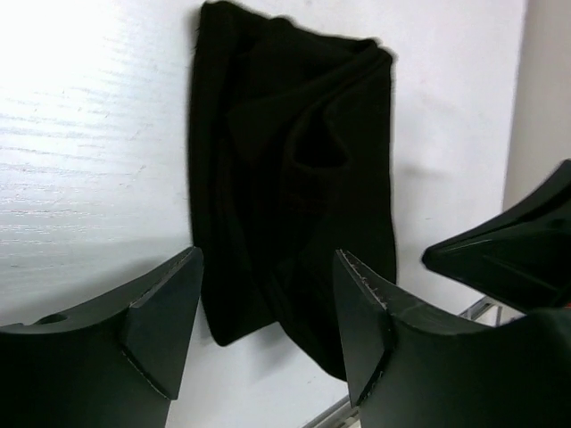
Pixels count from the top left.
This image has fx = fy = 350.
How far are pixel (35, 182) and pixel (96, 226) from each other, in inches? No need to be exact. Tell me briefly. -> The estimated distance from pixel (96, 226) to pixel (35, 182) is 1 inch.
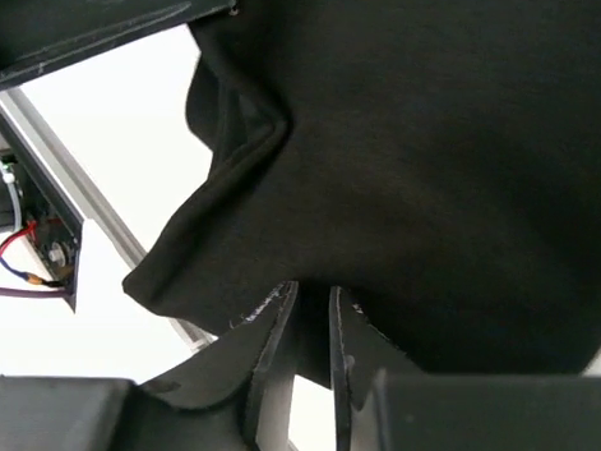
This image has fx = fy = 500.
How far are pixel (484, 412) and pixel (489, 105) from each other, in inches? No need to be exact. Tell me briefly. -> The estimated distance from pixel (489, 105) to pixel (484, 412) is 5 inches.
